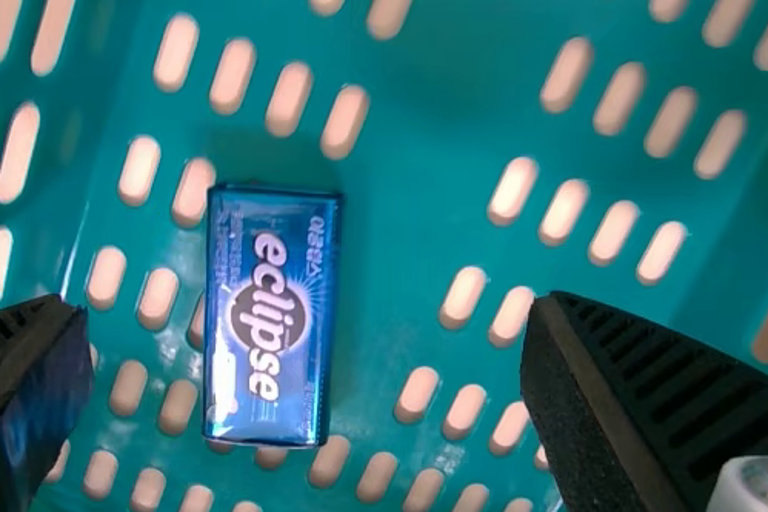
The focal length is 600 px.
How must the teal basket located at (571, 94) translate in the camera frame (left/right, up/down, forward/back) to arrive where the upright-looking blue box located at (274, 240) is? left: 8.8cm, down: 4.4cm, back: 1.1cm
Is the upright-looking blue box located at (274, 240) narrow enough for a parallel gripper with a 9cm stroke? yep
